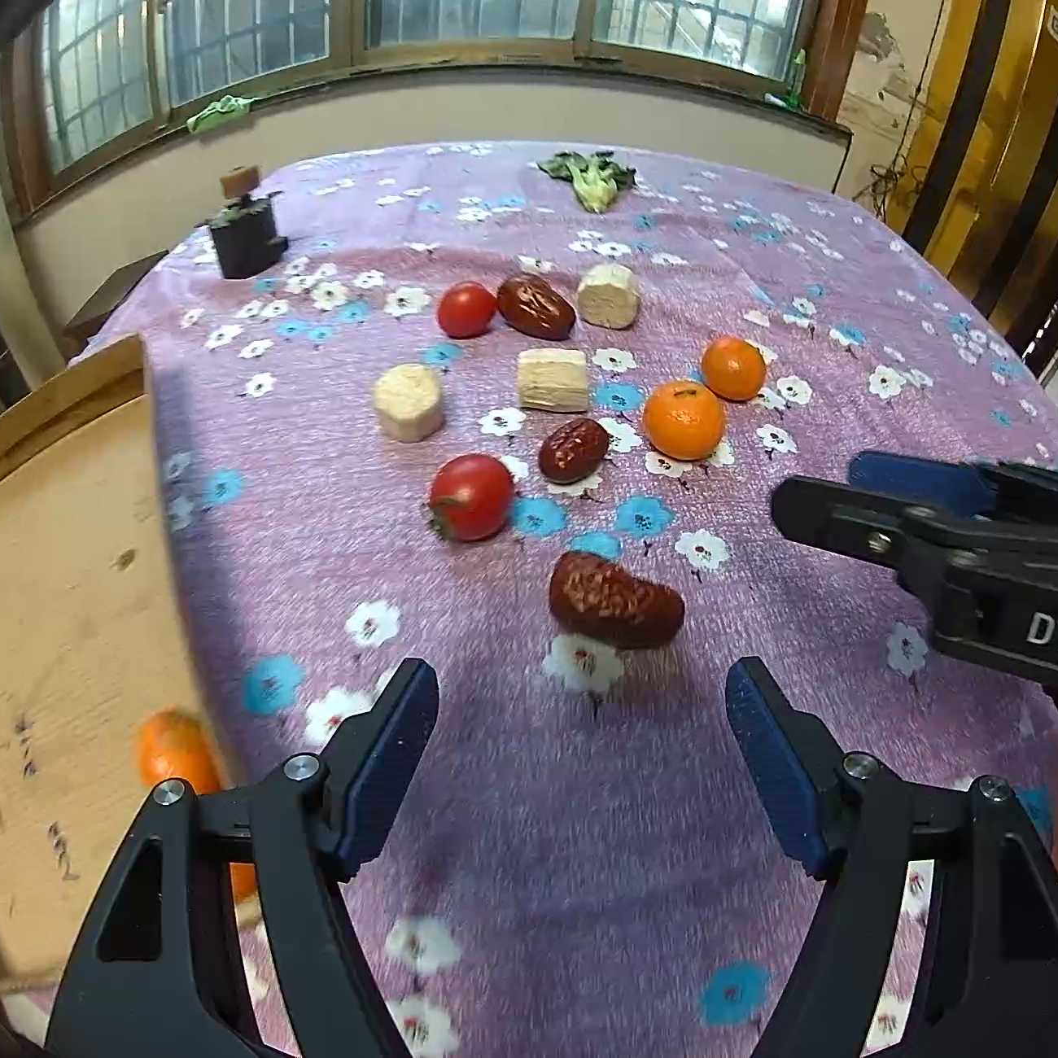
(1) Looking at the wrinkled dark red date at x=598, y=601, how wide is it (centimetres)?
Solution: 2.4 centimeters
(2) For a 8 centimeters opening, is the orange at x=679, y=417 narrow enough? True or false?
Solution: true
(3) Kindly provide the distance between the wrinkled dark red date at x=598, y=601 and the orange at x=679, y=417. I need it in centimetres.
Solution: 9.2 centimeters
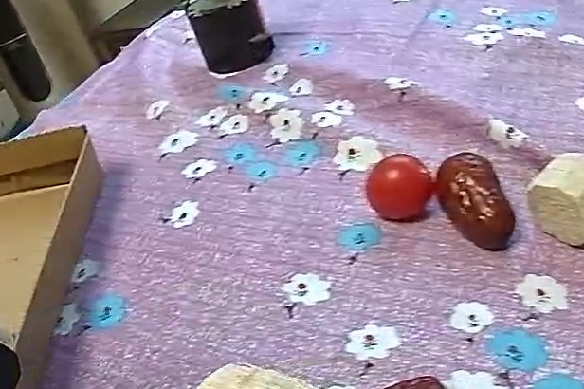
(4) Looking at the tomato at x=396, y=186, how wide is it (centimetres)?
Solution: 3.1 centimeters
